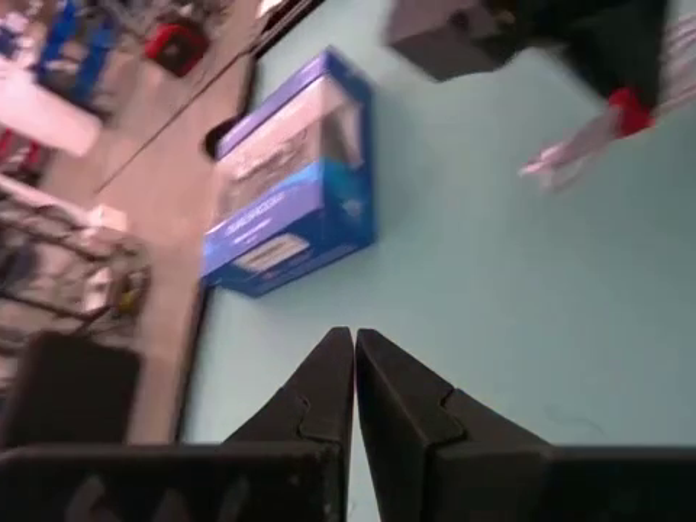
The estimated depth of the spot at pixel column 258, row 369 from the camera is 0.46 m.
The scene depth at the spot at pixel column 595, row 412 is 0.26 m.
Taking depth into account, the spot at pixel column 428, row 295 and the spot at pixel column 268, row 197 are 0.17 m apart.
The distance from the camera to the spot at pixel column 283, row 371 is 0.44 m.
As the crow flies, the spot at pixel column 283, row 371 to the spot at pixel column 595, row 412 is 0.26 m.
The spot at pixel column 641, row 284 is at a depth of 0.28 m.
In terms of distance to the camera, between the spot at pixel column 428, row 295 and the spot at pixel column 664, row 39 the larger belongs to the spot at pixel column 428, row 295.
